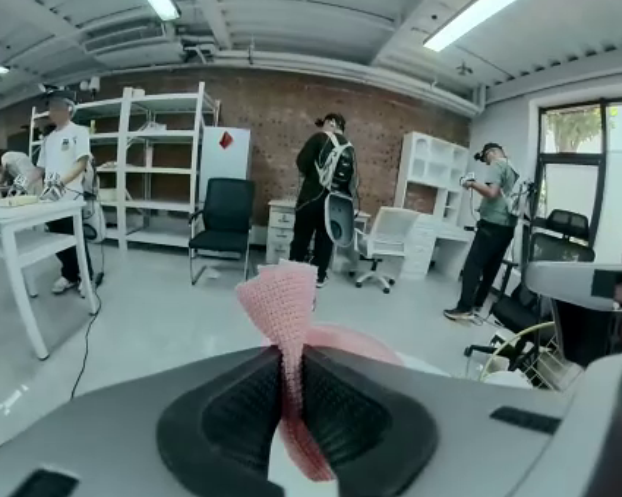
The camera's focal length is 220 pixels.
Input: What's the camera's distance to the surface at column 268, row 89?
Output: Approximately 2.39 m.
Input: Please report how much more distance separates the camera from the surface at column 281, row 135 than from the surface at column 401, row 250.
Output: Approximately 0.41 m.
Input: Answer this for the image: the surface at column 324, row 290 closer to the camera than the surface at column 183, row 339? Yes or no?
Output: No.
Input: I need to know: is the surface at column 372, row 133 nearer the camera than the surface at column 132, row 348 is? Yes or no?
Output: No.
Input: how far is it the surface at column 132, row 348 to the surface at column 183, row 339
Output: Approximately 0.30 m.
